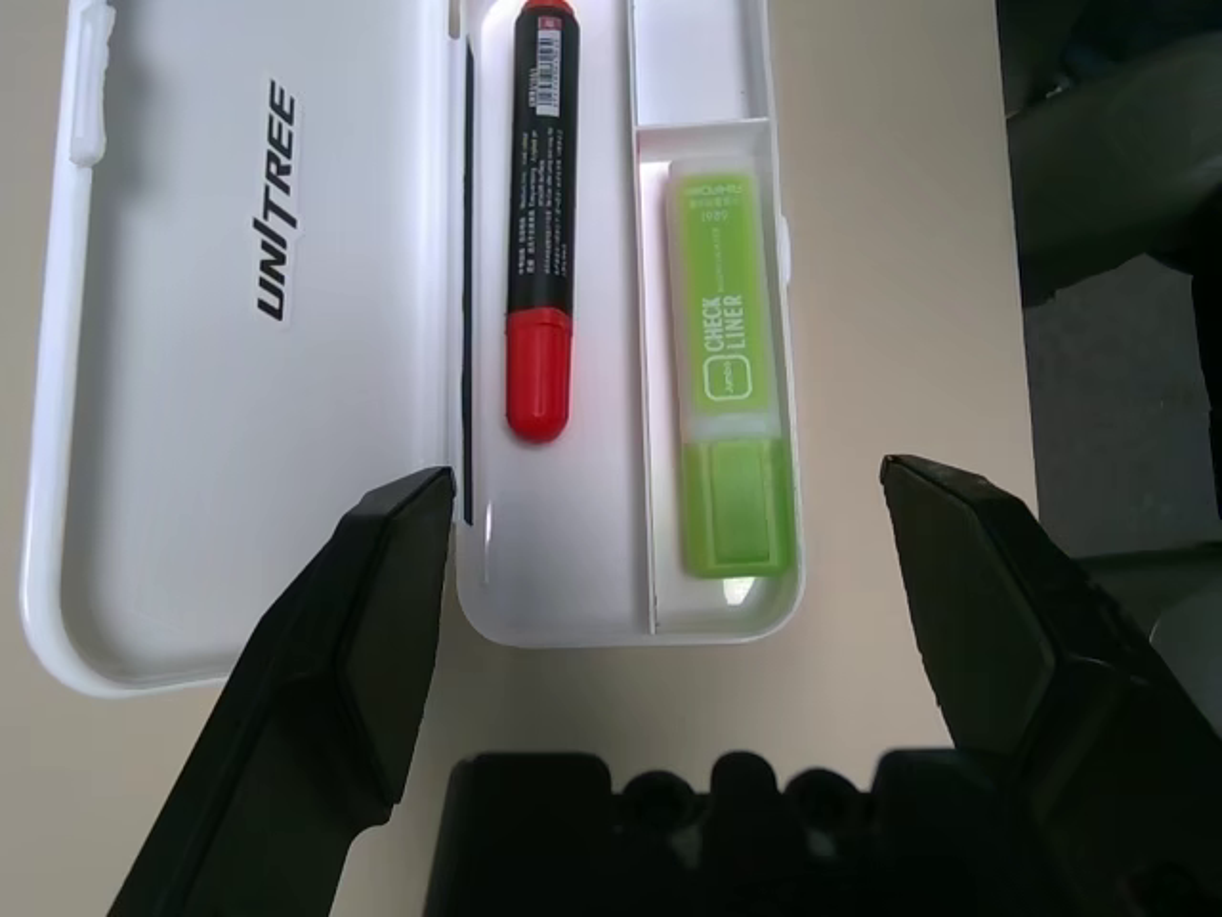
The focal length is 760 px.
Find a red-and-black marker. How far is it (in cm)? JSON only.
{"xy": [548, 37], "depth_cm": 20.2}
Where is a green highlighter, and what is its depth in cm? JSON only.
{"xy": [736, 472], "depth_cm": 18.1}
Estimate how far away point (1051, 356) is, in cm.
85.6
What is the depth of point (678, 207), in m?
0.196
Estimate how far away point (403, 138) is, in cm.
19.3
